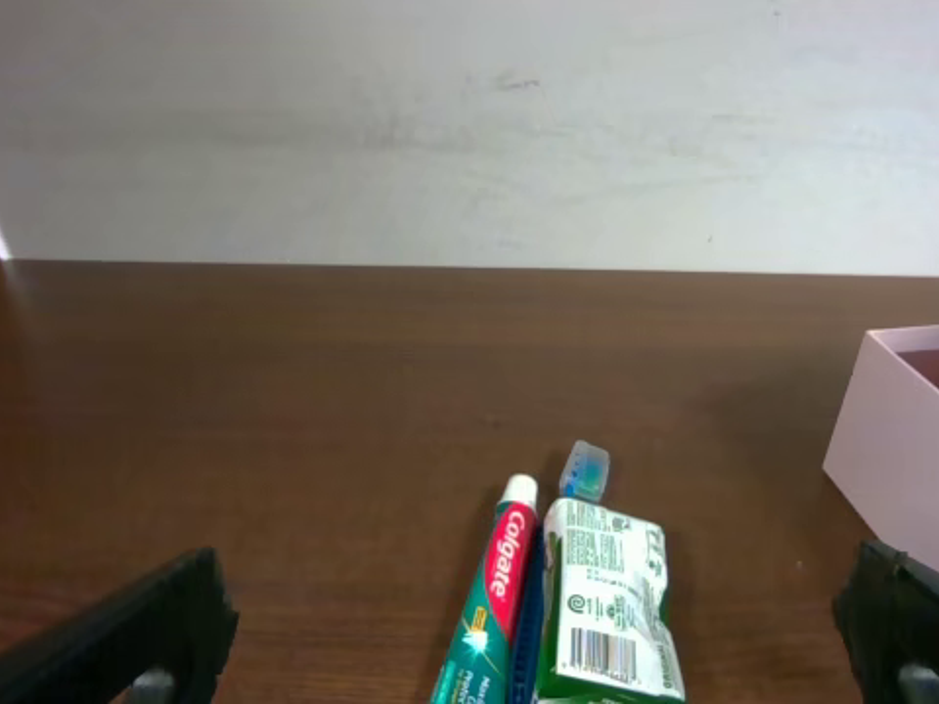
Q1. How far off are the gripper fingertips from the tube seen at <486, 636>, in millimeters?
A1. 179 millimeters

